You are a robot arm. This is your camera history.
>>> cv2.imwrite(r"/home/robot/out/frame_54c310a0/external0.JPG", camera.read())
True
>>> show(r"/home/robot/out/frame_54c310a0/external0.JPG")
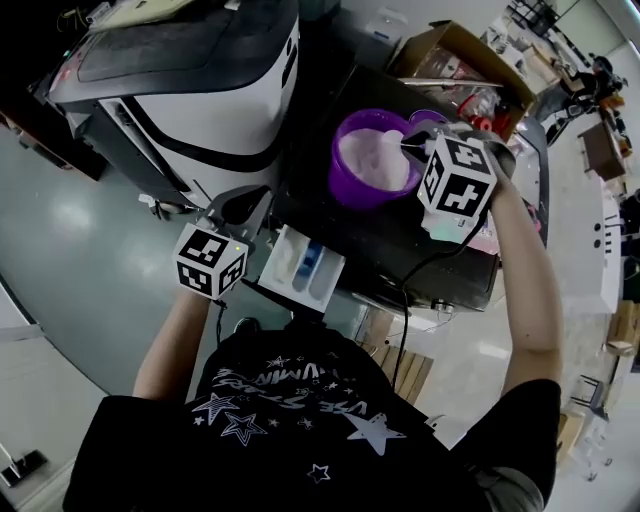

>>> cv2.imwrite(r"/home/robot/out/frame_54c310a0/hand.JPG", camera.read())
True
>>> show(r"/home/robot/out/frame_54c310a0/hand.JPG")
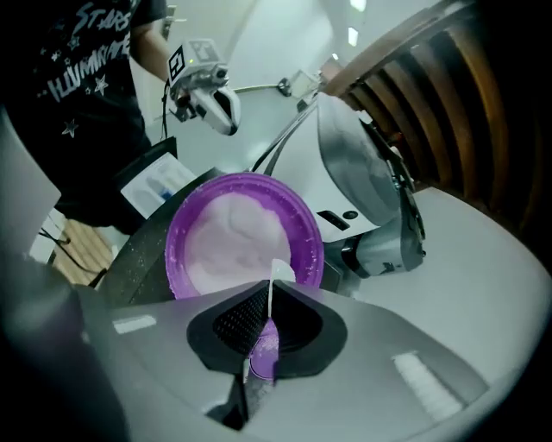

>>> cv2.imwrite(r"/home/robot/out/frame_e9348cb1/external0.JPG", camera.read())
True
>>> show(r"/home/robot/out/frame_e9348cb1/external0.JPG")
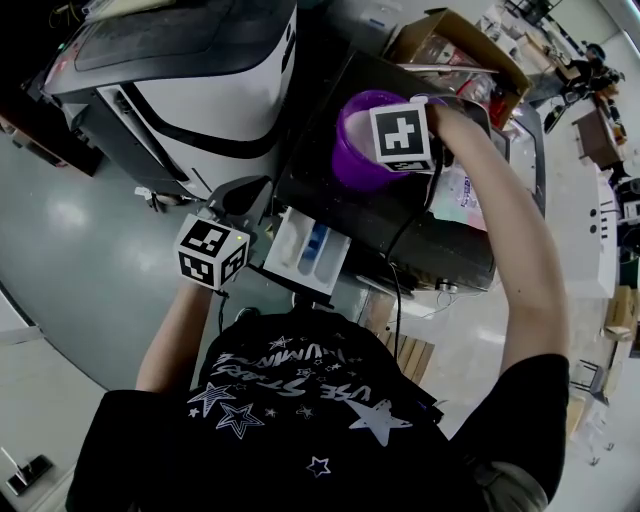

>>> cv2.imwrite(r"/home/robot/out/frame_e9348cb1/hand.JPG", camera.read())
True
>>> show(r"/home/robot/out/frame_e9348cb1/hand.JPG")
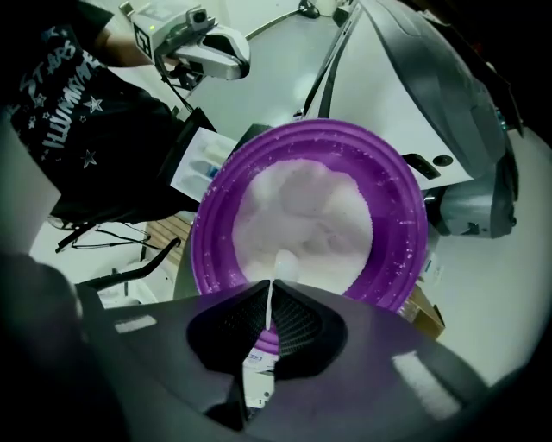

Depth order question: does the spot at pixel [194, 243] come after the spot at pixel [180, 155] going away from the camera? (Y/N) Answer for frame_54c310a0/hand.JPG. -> N
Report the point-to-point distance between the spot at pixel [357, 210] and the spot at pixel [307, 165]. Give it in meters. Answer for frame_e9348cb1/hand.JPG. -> approx. 0.075 m
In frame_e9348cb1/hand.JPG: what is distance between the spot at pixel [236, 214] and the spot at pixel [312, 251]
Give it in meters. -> approx. 0.100 m
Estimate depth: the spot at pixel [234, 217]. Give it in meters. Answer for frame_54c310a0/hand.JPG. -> approx. 0.173 m
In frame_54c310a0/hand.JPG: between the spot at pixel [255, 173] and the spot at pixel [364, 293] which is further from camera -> the spot at pixel [364, 293]
